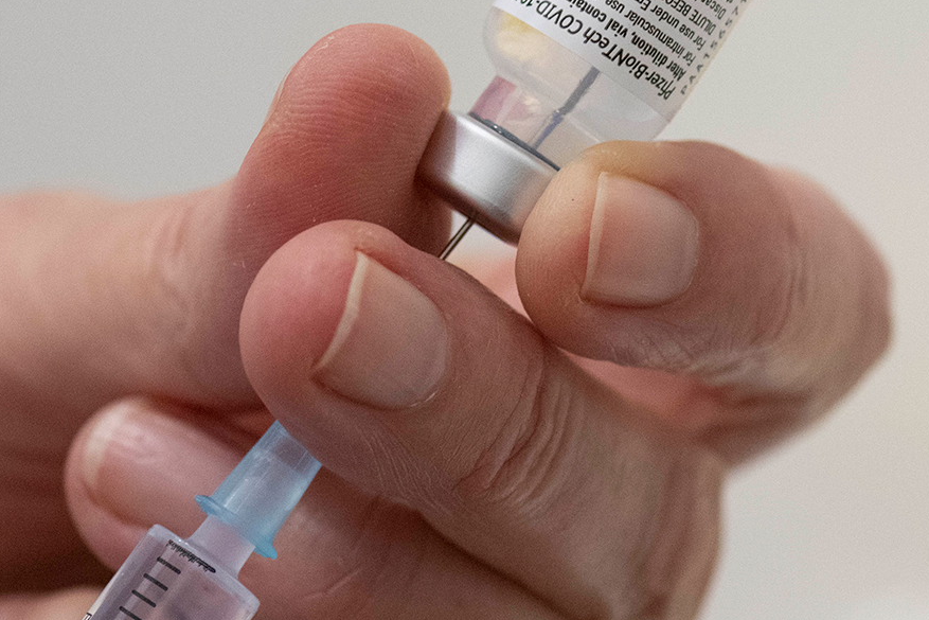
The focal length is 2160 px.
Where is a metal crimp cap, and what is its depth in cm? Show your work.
Position in the image: (484, 173)
Edge pixels: (433, 136), (532, 207)
Span in the image = sqrt((532 - 433)^2 + (207 - 136)^2) = 122 px
Real span ≈ 1.0 cm
Distance from the camera = focal length * real span / span in the image = 2160 * 1.0 / 122 = 17.7 cm
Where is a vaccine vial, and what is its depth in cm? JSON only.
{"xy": [609, 16], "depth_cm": 17.9}
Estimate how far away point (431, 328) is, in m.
0.18
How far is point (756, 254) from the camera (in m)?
0.20
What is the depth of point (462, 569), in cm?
21.9
